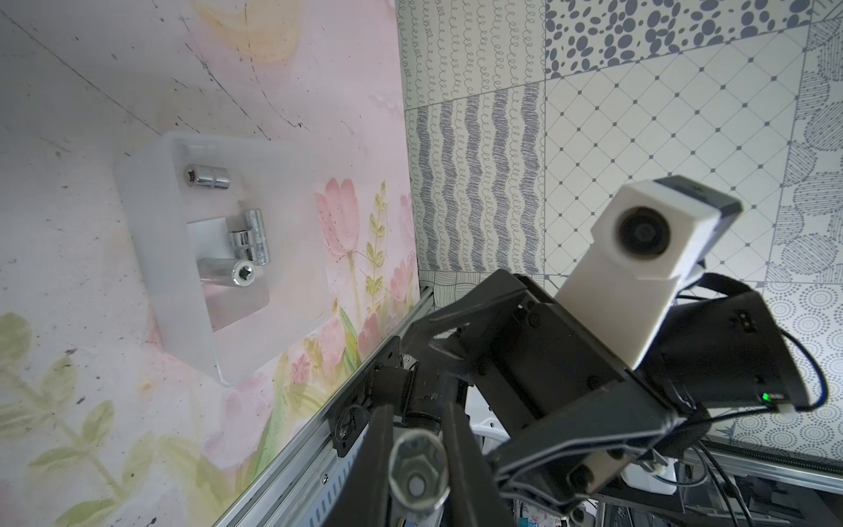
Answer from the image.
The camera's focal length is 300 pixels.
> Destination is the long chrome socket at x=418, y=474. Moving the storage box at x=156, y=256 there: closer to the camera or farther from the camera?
Closer.
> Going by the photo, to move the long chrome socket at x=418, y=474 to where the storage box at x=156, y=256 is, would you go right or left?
Left.
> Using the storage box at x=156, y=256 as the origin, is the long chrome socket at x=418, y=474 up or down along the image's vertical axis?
Down.
